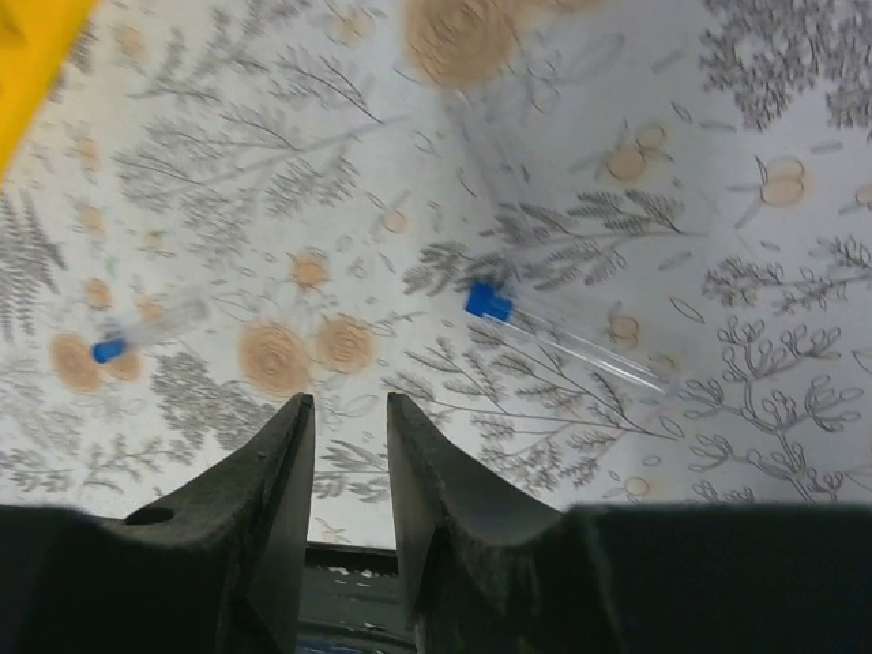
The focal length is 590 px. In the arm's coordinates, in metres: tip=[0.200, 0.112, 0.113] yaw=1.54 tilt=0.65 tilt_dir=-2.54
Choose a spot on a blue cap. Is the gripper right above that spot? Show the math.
Blue cap: at (489, 305)
Going straight down, the gripper lands at: (463, 291)
Error right in the image: about 0.014 m
Error up in the image: about -0.002 m
Image right, in the arm's axes = (cos(yaw), sin(yaw)) = (cos(1.54), sin(1.54)) = (0.031, 1.000)
Image up, in the arm's axes = (-sin(yaw), cos(yaw)) = (-1.000, 0.031)
Move = error right * image right + error up * image up = 0.014 * (0.031, 1.000) + (-0.002) * (-1.000, 0.031) = (0.002, 0.014) m
New position = tip + move = (0.200, 0.112) + (0.002, 0.014) = (0.202, 0.126) m
Length of the move = sqrt(0.002^2 + 0.014^2) = 0.014 m
Lined up (within 0.02 m)? 0.014 < 0.02, so yes
